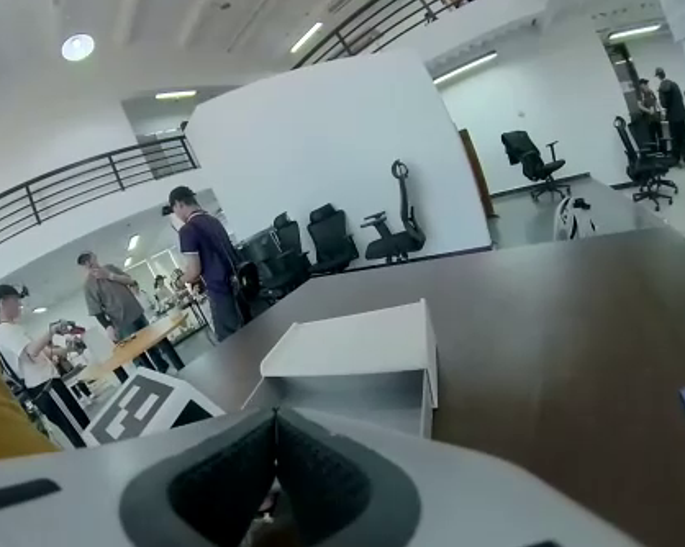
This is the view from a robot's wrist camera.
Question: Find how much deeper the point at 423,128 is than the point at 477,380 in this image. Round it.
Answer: Along the optical axis, the point at 423,128 is offset behind the point at 477,380 by 2.0 metres.

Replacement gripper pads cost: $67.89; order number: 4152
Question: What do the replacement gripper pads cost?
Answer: They cost $67.89.

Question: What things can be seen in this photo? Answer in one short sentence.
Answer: There is an open box, a block with a black and white marker, tables, black office chairs, railings and several people.

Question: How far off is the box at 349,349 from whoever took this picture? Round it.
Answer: The distance between the lens and the box at 349,349 is 0.3 metres.

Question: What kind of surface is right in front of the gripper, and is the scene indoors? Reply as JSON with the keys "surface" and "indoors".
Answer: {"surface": "dark brown tabletop", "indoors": true}

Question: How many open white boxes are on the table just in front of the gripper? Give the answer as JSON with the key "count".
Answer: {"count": 1}

